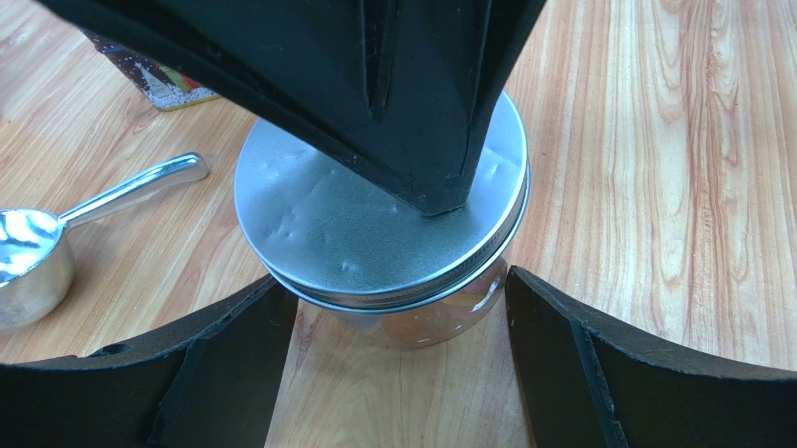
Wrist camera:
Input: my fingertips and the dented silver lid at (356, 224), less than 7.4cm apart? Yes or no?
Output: yes
